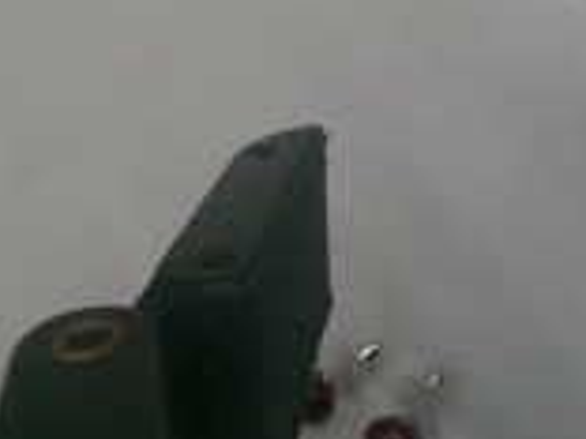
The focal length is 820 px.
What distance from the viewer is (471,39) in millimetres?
173

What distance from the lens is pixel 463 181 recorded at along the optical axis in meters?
0.165

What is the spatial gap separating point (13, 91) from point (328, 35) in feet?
0.219

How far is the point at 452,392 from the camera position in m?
0.155

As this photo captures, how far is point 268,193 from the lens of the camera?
8.6 cm

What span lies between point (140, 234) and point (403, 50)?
0.066m

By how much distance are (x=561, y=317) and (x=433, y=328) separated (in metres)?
0.025

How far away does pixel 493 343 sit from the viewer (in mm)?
156

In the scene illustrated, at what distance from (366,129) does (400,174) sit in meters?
0.012

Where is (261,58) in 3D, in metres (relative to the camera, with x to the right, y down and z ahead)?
(-0.006, -0.035, 0.177)

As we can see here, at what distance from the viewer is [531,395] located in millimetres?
153

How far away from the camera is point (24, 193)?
17.4 cm

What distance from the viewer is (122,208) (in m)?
0.171

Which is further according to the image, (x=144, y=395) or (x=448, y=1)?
(x=448, y=1)

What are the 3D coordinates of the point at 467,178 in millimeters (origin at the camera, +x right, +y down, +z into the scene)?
(36, -8, 165)

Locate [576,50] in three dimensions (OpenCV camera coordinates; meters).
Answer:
(0.062, -0.037, 0.170)

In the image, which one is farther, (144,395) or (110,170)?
(110,170)

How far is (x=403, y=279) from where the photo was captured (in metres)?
0.161

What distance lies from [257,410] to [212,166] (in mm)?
102

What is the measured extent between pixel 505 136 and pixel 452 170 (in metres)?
0.014
